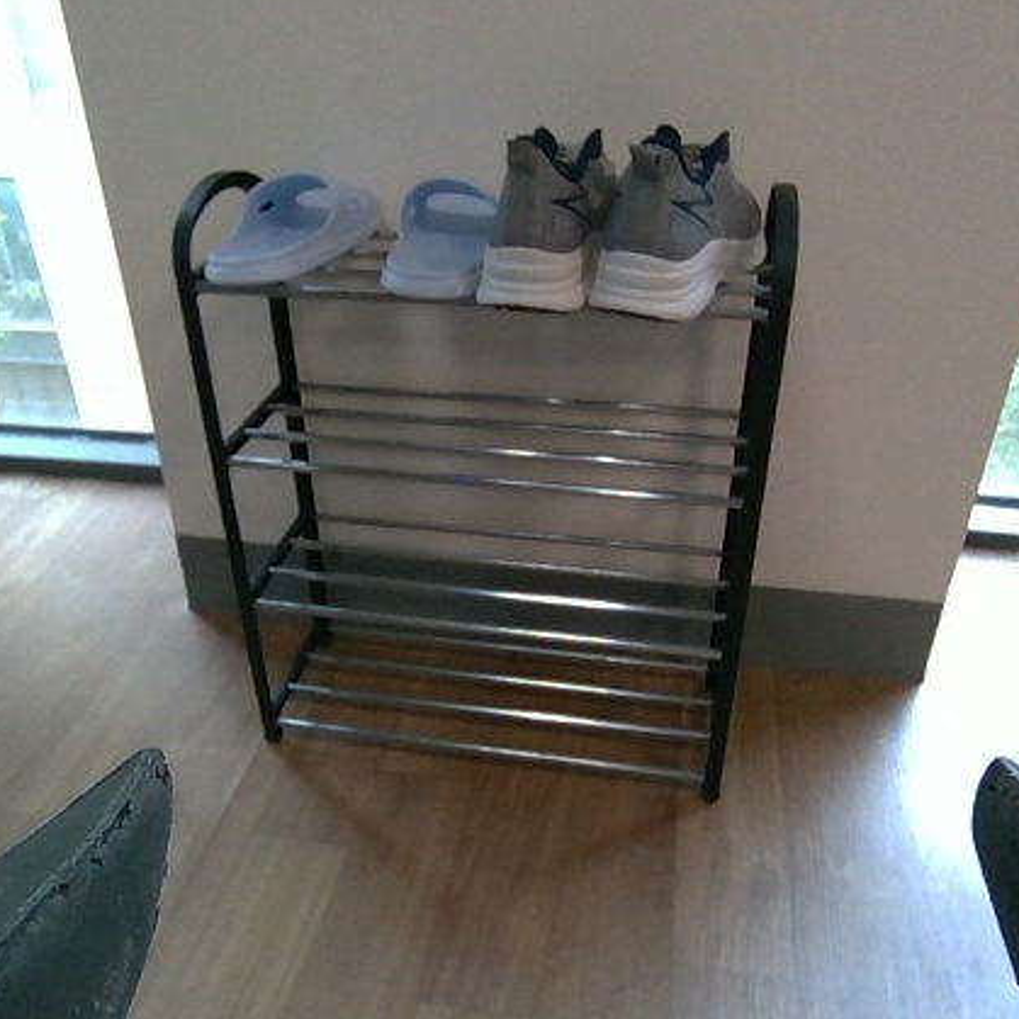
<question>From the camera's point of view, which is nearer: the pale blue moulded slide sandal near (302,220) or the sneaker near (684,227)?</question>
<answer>The sneaker.</answer>
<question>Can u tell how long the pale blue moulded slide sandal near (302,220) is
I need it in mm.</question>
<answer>155 millimeters.</answer>
